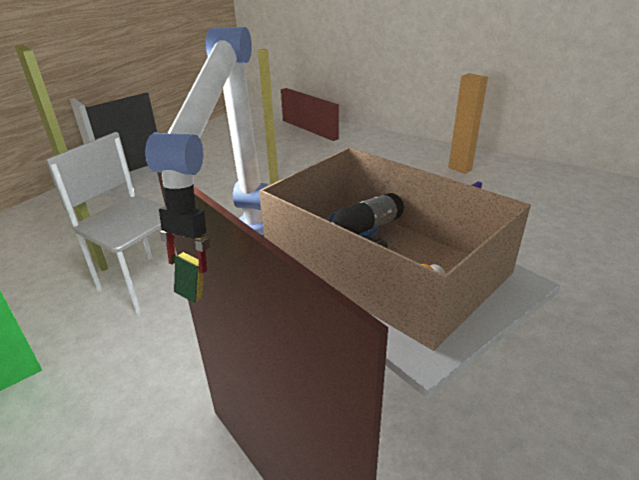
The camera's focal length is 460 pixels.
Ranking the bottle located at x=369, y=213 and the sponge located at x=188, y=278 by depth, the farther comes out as the bottle.
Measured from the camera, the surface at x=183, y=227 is 1.04 m away.
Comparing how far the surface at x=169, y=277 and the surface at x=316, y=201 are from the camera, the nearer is the surface at x=316, y=201.
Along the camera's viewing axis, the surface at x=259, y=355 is 1.25 m out.
